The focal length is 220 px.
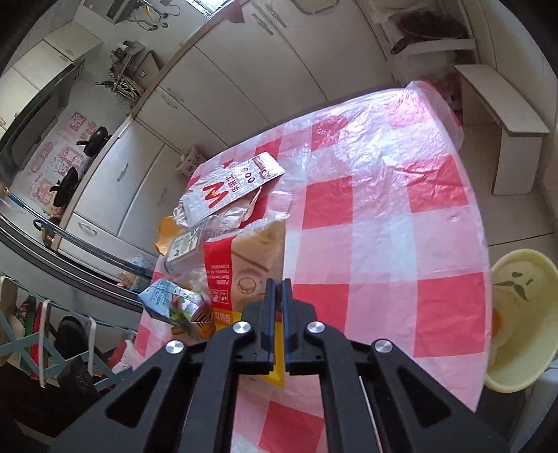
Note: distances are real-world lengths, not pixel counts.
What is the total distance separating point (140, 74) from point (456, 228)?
1.916 metres

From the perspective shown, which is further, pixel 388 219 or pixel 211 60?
pixel 211 60

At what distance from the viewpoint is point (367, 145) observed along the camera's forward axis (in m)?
0.199

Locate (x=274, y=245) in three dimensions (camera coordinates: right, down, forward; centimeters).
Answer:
(-0.3, 0.6, 12.5)

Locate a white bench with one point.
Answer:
(502, 115)

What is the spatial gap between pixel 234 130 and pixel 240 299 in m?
1.196

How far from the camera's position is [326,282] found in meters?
0.165

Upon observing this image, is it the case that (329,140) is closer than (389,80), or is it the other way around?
(329,140)

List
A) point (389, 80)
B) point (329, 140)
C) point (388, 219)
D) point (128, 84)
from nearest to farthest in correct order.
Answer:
point (388, 219) < point (329, 140) < point (389, 80) < point (128, 84)

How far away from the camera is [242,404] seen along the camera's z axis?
0.481 feet

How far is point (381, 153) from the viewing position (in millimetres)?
184

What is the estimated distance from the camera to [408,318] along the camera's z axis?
0.376ft

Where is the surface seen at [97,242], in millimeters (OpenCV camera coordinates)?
(-958, 40, 828)

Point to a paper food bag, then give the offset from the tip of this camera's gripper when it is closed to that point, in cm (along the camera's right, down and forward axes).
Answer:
(227, 192), offset (-6.6, -8.9, 13.1)

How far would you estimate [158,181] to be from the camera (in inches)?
47.42

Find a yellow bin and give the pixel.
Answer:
(516, 321)

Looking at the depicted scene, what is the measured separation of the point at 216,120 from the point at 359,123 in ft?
3.576

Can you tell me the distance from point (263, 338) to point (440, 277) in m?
0.120

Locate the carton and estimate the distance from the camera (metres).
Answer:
[174,303], 0.183 metres

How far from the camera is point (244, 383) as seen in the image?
157mm

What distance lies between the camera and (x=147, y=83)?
3.583 ft
